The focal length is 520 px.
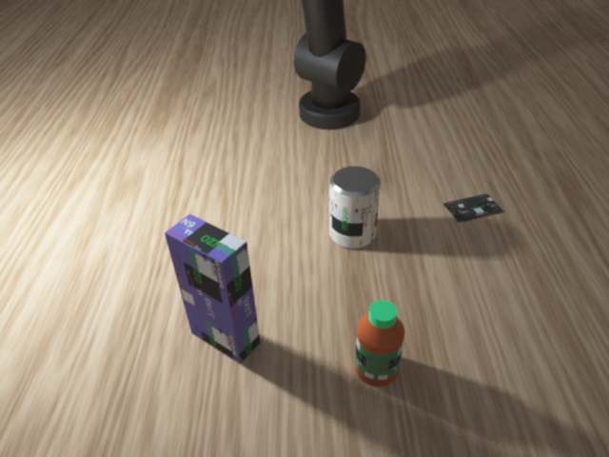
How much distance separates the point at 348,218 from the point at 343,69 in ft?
1.23

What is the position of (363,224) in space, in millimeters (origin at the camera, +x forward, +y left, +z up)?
(773, -89, 6)

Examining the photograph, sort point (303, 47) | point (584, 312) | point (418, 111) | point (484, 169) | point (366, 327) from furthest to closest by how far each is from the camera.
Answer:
point (418, 111) → point (303, 47) → point (484, 169) → point (584, 312) → point (366, 327)

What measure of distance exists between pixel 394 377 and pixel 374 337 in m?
0.08

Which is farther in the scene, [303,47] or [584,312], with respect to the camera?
[303,47]

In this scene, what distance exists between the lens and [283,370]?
2.120 ft

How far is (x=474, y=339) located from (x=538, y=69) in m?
0.88

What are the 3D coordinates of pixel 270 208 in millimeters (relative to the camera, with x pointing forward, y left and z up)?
(888, 58, 33)

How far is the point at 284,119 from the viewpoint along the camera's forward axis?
111.7 centimetres

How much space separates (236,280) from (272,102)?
0.70 m

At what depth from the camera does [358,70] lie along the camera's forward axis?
104.2 centimetres

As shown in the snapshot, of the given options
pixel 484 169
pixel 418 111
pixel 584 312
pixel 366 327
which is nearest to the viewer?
pixel 366 327

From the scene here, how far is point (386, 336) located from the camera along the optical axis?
1.883 ft

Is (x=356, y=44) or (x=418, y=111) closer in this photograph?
(x=356, y=44)

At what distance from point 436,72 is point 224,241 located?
2.991 ft

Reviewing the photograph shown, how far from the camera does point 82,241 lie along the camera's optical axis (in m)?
0.84

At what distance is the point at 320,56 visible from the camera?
1000 millimetres

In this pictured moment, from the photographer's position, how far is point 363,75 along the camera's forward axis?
1269 millimetres

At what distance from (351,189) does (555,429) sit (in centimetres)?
38.8

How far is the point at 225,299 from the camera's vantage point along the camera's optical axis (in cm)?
57.6

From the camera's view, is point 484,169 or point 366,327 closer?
point 366,327

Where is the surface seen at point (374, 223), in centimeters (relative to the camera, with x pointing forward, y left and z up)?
(79.0, -10.7, 0.8)

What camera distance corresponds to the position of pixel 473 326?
2.267 feet
